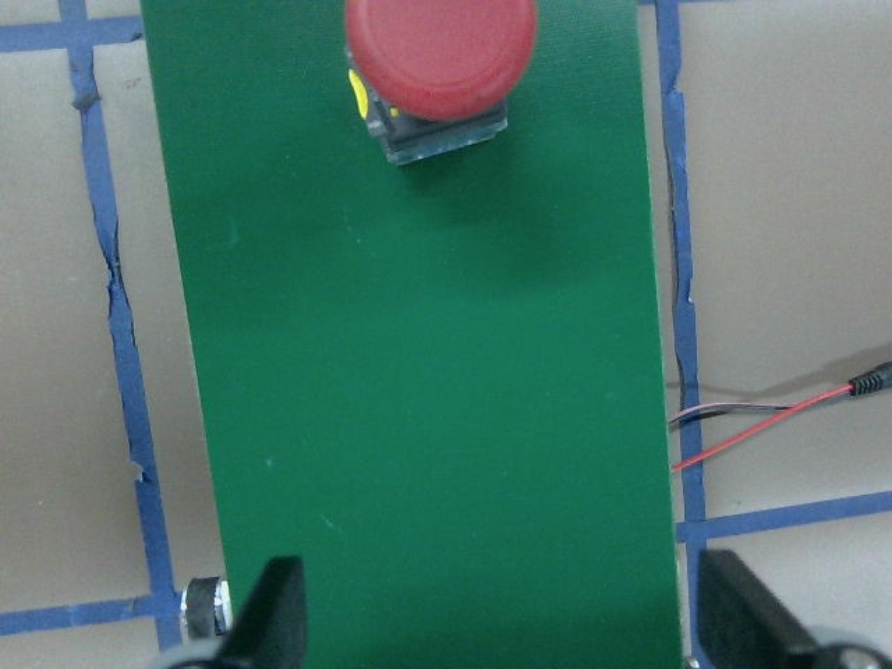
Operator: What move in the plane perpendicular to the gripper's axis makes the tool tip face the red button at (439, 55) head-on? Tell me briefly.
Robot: About 0.014 m left and 0.120 m up.
